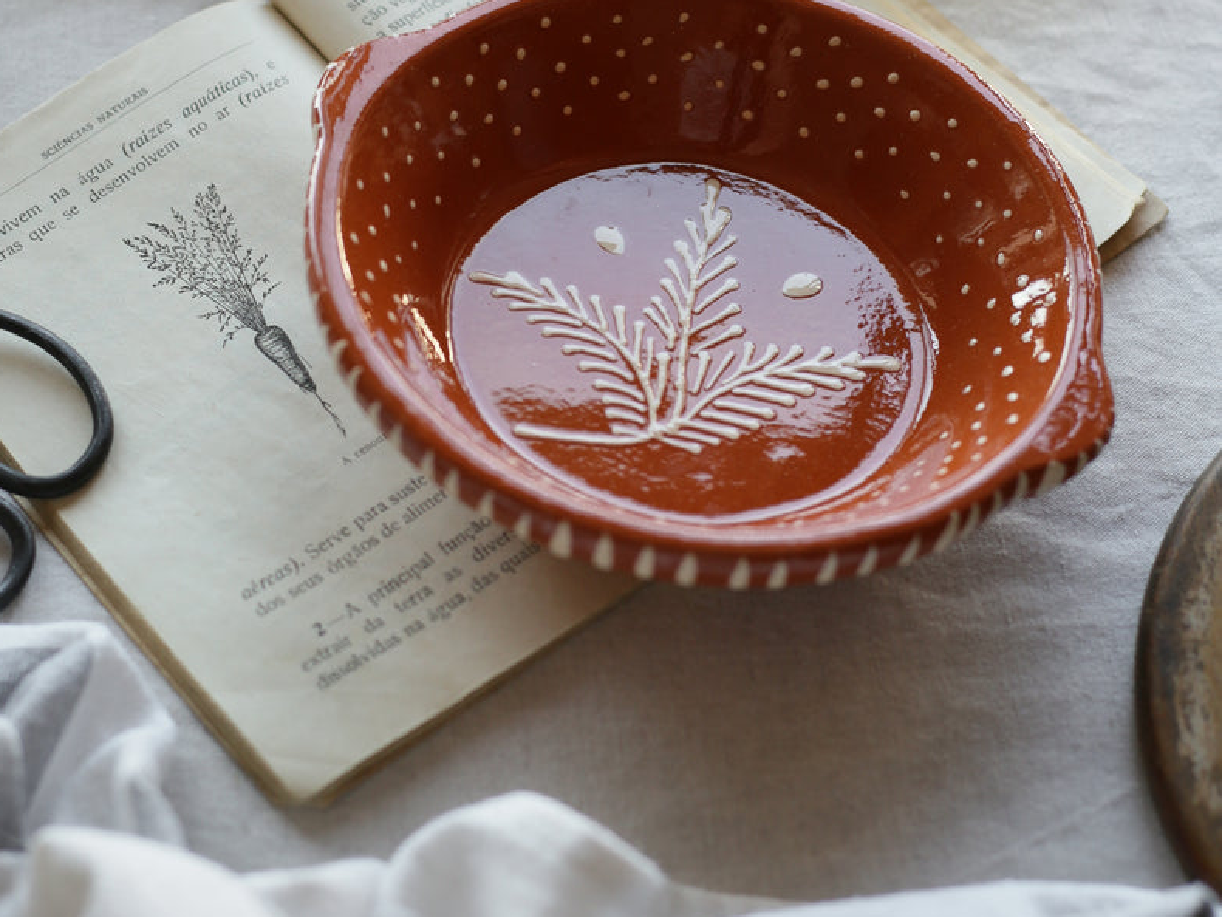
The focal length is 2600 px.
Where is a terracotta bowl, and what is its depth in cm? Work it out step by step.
Location: (707, 277)
Edges: (313, 178), (1108, 384)
Apparent span = √((1108 − 313)² + (384 − 178)²) = 821 px
Actual span ≈ 16.2 cm
Depth = focal length × actual span / apparent span = 2600 × 16.2 / 821 = 51.3 cm
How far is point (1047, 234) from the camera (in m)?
0.497
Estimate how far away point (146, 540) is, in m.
0.495
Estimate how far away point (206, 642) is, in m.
0.484
